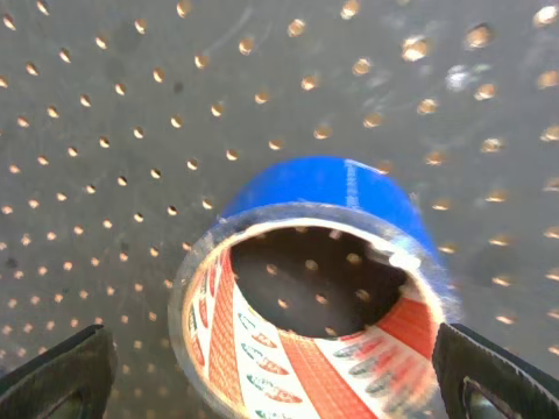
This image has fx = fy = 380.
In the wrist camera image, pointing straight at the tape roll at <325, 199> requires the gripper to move up.
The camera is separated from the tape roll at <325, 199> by 10.3cm.
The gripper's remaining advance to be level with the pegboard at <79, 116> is 8.6cm.
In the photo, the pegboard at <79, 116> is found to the left of the gripper.
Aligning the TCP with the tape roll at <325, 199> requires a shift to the right.
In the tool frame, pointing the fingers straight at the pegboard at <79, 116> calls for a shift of 8.5cm to the left and 3.3cm up.
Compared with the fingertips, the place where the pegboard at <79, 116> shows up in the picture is higher.
